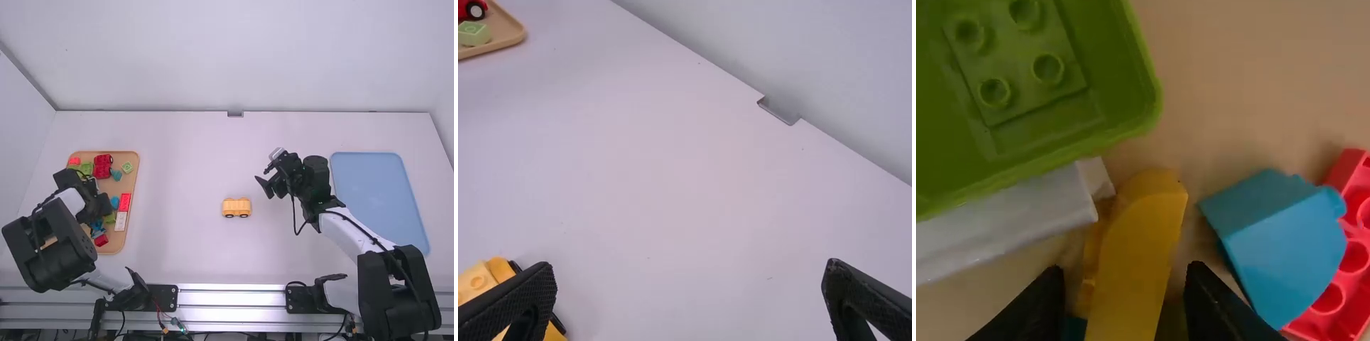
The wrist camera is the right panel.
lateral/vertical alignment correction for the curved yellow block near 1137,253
right 0.3 cm, up 1.6 cm
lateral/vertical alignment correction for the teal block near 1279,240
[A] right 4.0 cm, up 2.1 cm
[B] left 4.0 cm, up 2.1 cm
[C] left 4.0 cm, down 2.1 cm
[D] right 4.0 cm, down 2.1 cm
A
